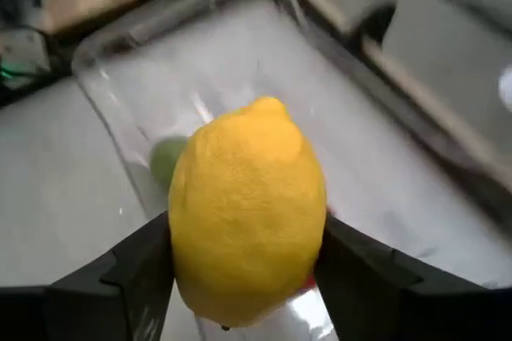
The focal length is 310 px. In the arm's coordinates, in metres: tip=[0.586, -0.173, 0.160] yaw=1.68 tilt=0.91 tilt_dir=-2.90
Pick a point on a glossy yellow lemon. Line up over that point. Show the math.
Glossy yellow lemon: pixel (247, 220)
Spot straight below the gripper: (242, 223)
Error right in the picture ~ 0.003 m
Error up in the picture ~ -0.009 m
Picture right, in the arm's axes = (cos(yaw), sin(yaw)) = (cos(1.68), sin(1.68)) = (-0.109, 0.994)
Picture up, in the arm's axes = (-sin(yaw), cos(yaw)) = (-0.994, -0.109)
Move = error right * picture right + error up * picture up = 0.003 * (-0.109, 0.994) + (-0.009) * (-0.994, -0.109) = (0.009, 0.004) m
New position = tip + move = (0.586, -0.173) + (0.009, 0.004) = (0.595, -0.169) m
Length of the move = sqrt(0.009**2 + 0.004**2) = 0.010 m
Already lined up (within 0.02 m)? 0.010 < 0.02, so yes
